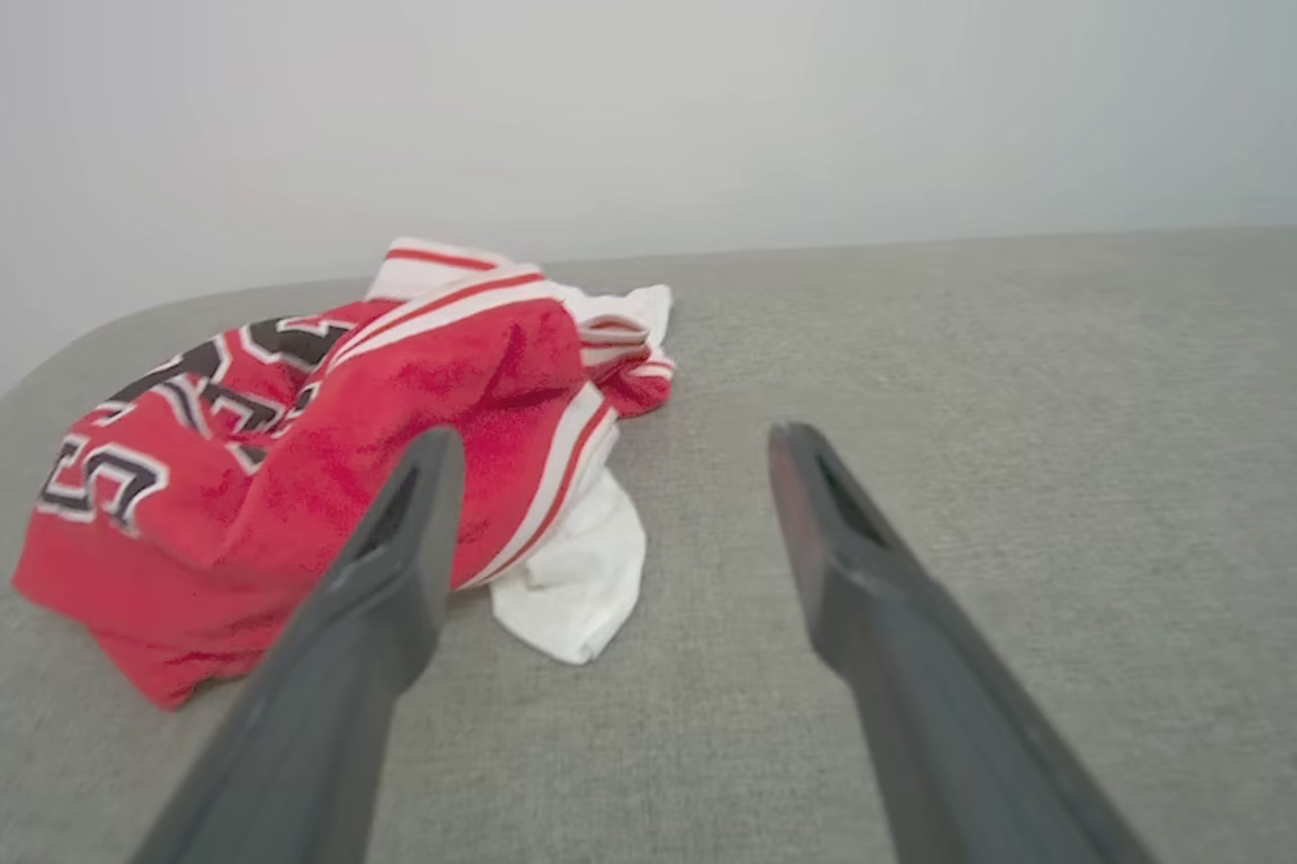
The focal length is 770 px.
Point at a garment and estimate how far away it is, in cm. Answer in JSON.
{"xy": [223, 468], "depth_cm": 20.7}
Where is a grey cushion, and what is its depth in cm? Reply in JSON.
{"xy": [1233, 449], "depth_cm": 27.9}
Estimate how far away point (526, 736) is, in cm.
21.3
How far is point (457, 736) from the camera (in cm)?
21.6
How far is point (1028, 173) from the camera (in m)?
0.648
